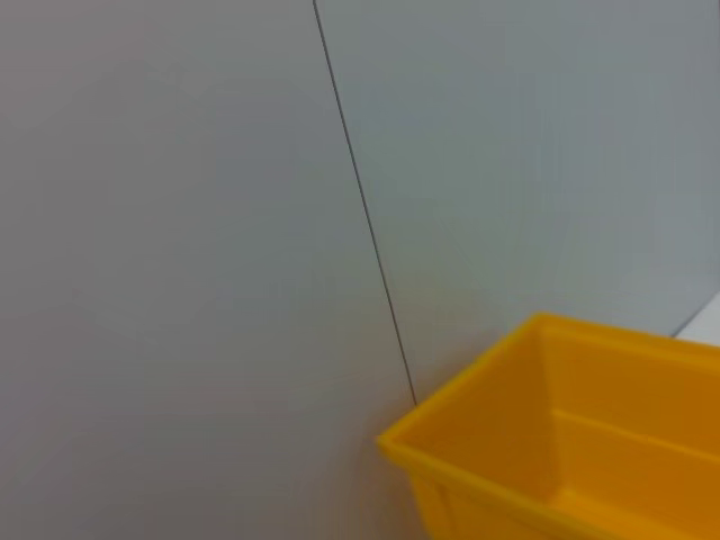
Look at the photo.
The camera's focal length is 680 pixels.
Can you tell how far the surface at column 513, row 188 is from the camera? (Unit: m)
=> Approx. 0.423 meters
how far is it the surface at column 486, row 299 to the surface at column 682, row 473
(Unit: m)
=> Approx. 0.139 meters
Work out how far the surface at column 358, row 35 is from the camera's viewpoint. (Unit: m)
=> Approx. 0.333 meters
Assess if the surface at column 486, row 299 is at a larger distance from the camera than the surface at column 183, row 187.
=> Yes
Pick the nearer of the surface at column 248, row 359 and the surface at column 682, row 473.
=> The surface at column 248, row 359
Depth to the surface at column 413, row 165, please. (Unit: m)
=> Approx. 0.367 meters
